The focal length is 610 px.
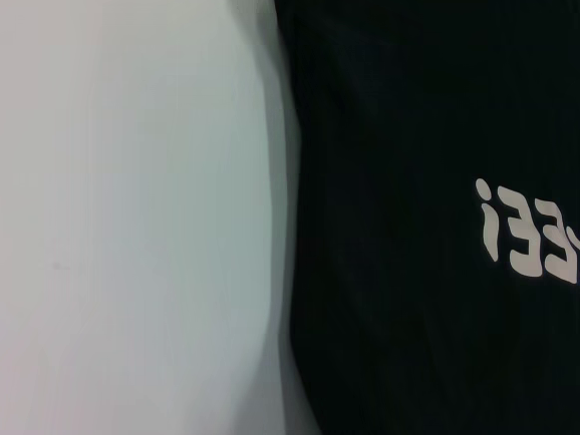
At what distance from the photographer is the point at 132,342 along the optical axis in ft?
0.595

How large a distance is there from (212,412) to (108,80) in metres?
0.115

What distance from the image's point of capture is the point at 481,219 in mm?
332

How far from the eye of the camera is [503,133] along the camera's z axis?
0.386 metres

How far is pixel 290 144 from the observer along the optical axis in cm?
25.6

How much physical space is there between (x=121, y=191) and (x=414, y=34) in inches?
8.65

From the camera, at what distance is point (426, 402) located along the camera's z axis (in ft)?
0.813

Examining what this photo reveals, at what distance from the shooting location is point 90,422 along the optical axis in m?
0.166

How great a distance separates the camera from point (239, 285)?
21.4 cm

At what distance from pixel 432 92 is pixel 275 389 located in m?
0.204

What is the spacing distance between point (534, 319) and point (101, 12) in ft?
0.857

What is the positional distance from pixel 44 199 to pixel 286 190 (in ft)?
0.317

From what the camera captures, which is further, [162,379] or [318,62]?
[318,62]

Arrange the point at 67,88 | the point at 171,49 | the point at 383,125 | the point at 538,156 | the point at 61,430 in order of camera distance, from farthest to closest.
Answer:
the point at 538,156 > the point at 383,125 > the point at 171,49 > the point at 67,88 > the point at 61,430

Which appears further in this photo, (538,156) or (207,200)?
(538,156)

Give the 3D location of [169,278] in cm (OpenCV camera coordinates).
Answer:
(-3.9, 2.0, 19.7)

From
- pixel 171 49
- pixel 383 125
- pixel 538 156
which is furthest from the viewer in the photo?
pixel 538 156

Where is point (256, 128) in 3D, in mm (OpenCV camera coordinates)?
(-14, -36, 247)

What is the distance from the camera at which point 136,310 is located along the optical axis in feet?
0.609

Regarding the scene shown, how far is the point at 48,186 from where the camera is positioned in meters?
0.181

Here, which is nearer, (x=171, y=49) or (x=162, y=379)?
(x=162, y=379)

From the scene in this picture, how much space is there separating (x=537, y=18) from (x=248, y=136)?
344mm

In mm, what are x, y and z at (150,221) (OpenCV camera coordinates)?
(-46, 1, 199)
